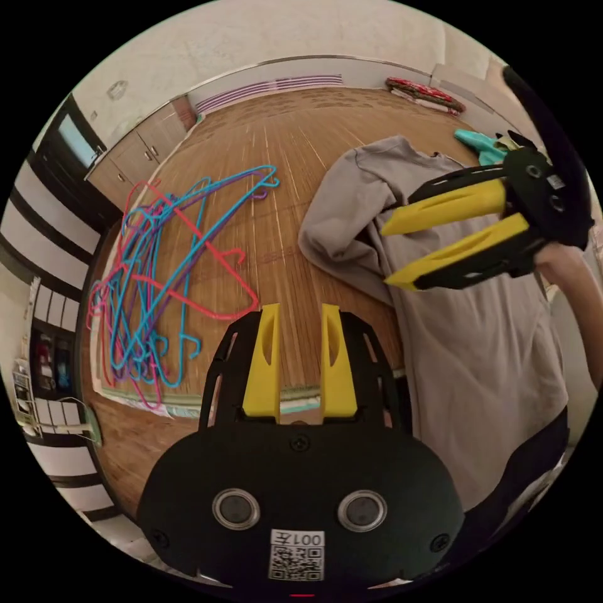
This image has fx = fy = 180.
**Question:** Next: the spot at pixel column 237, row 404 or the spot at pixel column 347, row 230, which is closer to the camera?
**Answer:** The spot at pixel column 237, row 404.

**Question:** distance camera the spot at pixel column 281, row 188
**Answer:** Approx. 11.2 inches.

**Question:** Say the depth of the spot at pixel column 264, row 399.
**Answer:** Approx. 2.5 inches.

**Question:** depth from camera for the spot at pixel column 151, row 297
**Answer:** Approx. 9.0 inches.

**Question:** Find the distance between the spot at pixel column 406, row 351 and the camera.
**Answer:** Approx. 6.6 inches.

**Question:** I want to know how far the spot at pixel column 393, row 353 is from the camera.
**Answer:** Approx. 7.0 inches.

